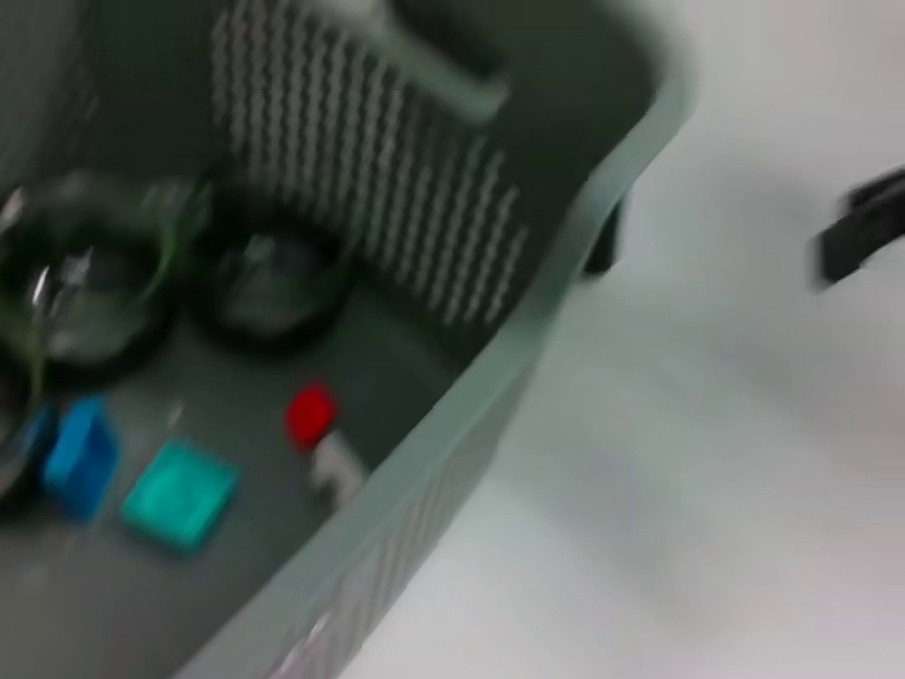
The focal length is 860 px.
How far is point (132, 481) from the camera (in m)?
0.35
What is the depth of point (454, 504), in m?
0.33
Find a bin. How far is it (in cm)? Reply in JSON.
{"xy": [470, 135], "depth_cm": 32.4}
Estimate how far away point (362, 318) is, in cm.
41.3
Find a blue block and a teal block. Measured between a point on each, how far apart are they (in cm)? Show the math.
Blue block: pixel (79, 467), depth ≈ 32.1 cm
Teal block: pixel (184, 488), depth ≈ 33.8 cm
Offset across the image ≈ 3.5 cm
Depth offset = 33.8 - 32.1 = 1.7 cm
Total distance = sqrt(offset across the image^2 + depth offset^2) = sqrt(3.5^2 + 1.7^2) = 3.9 cm
